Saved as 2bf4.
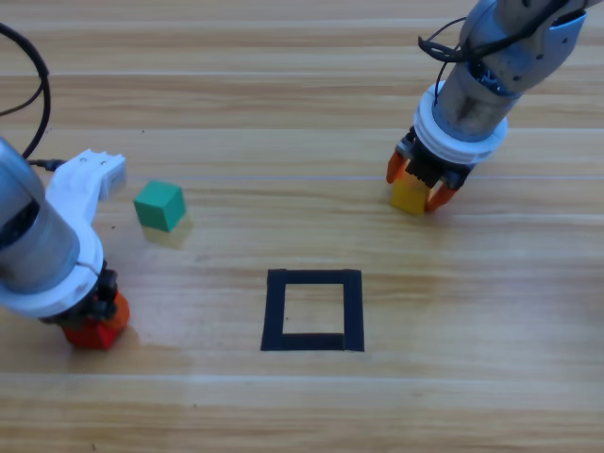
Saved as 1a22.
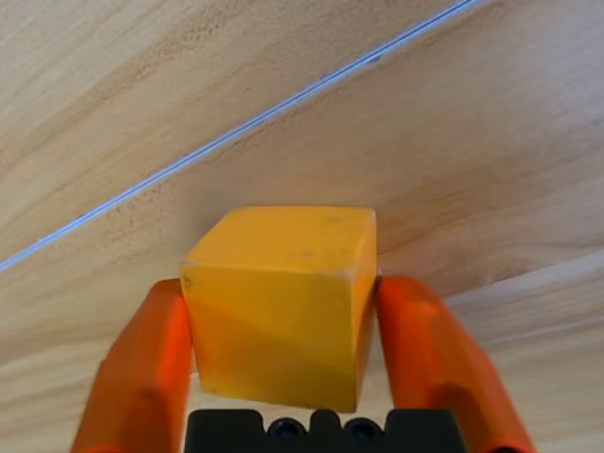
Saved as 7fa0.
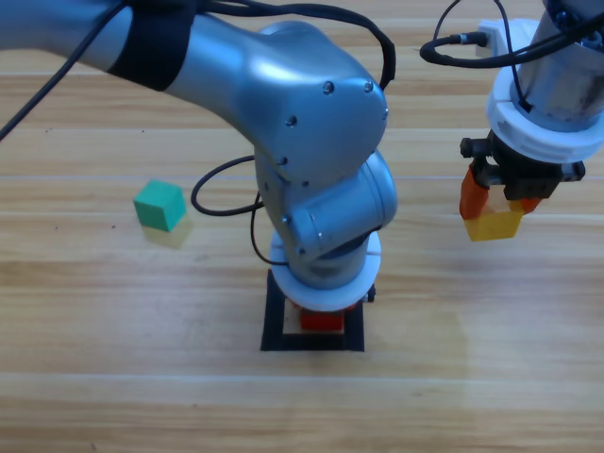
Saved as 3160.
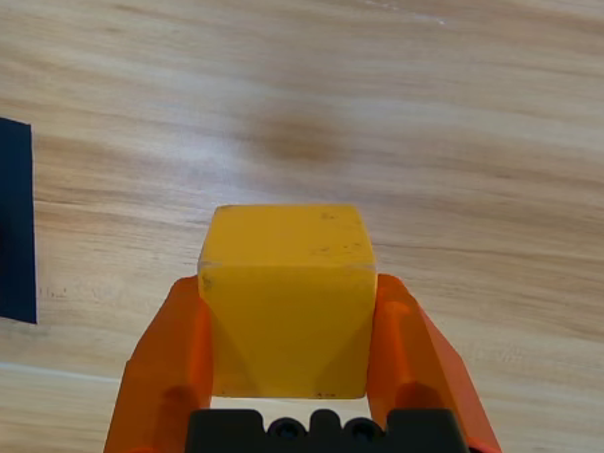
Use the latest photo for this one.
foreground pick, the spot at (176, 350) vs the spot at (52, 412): the spot at (176, 350)
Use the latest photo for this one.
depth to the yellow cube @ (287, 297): 123 mm
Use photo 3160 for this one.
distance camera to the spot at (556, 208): 248 mm
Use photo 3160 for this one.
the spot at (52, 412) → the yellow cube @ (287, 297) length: 224 mm
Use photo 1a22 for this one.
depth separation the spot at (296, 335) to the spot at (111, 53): 23 mm
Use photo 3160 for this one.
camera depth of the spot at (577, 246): 255 mm
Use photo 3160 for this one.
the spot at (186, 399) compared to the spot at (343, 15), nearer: the spot at (186, 399)
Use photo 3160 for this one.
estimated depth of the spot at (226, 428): 76 mm
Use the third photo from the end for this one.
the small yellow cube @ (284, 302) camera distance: 115 mm
